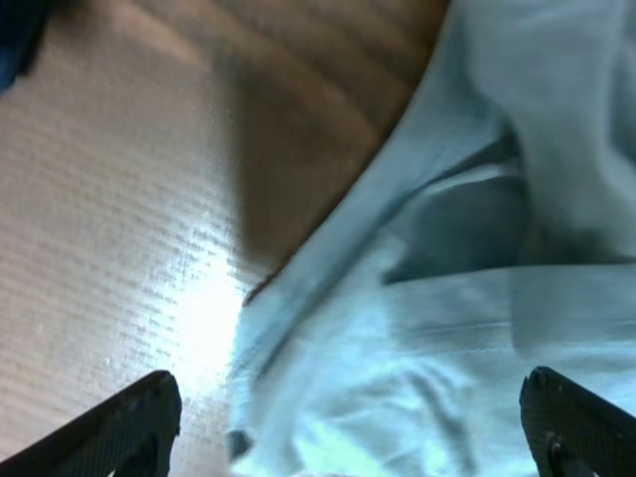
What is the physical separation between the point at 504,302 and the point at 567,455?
6.8 cm

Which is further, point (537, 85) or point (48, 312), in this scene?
point (48, 312)

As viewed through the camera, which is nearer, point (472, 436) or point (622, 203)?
point (622, 203)

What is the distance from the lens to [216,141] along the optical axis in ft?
0.427

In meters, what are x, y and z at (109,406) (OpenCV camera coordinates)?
(-0.036, 0.029, 0.077)

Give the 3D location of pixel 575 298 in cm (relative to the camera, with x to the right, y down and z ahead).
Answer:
(8.6, 2.0, 13.6)

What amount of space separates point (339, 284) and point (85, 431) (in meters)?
0.086

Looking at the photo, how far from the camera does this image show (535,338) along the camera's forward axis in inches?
5.53

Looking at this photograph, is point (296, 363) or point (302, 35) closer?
point (302, 35)

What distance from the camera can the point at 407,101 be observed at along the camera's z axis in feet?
0.411

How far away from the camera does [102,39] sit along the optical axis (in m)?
0.123

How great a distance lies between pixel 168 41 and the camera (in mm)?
123

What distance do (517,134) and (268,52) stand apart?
0.077 metres

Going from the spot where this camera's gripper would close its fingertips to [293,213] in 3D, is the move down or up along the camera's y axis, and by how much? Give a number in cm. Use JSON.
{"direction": "up", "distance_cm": 4.1}

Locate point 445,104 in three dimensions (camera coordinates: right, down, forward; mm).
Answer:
(38, -40, 125)

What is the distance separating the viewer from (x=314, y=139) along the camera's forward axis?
0.129 metres

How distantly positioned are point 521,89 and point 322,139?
60mm

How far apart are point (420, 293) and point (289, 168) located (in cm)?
5.9

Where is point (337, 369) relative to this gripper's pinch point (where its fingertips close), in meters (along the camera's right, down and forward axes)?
(0.000, 0.011, 0.054)

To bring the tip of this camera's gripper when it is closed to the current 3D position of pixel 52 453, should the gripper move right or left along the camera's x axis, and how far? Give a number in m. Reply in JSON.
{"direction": "left", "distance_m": 0.043}

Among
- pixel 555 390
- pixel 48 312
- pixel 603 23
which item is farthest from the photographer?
pixel 48 312

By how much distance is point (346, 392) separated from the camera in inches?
5.96

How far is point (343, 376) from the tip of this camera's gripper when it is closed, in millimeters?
56

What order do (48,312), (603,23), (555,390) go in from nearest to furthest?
1. (555,390)
2. (603,23)
3. (48,312)

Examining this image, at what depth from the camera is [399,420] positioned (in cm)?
15.4

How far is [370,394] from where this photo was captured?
15.1cm

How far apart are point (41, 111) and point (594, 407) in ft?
0.505
